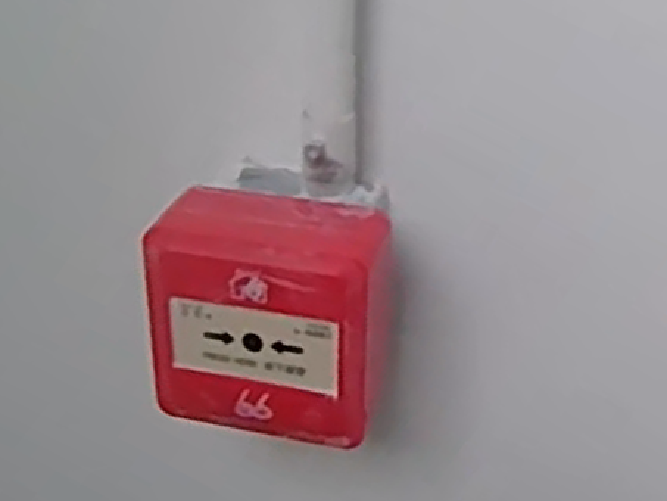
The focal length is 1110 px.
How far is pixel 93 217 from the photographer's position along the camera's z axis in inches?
19.11

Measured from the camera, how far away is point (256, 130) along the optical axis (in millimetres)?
519

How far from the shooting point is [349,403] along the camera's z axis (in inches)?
16.90

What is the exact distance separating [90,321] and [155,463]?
0.360 ft

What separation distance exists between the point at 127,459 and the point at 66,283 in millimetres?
130

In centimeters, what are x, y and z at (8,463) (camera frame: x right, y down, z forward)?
(-16.5, 10.8, 55.2)

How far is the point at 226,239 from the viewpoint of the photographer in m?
0.416

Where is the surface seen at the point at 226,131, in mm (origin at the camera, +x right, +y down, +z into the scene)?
(-49, -54, 511)

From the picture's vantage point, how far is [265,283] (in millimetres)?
413

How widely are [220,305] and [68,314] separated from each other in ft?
0.388

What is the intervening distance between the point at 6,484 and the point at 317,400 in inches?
8.47

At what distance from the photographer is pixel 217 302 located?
42.3 cm

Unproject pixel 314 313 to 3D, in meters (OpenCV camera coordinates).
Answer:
(-0.007, 0.023, 0.410)

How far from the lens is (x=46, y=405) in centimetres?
54.2

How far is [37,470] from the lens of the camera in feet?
1.848

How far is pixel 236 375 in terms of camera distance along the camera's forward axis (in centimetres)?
43.9

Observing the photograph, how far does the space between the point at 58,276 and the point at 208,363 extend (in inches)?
3.78

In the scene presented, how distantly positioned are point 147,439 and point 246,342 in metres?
0.178
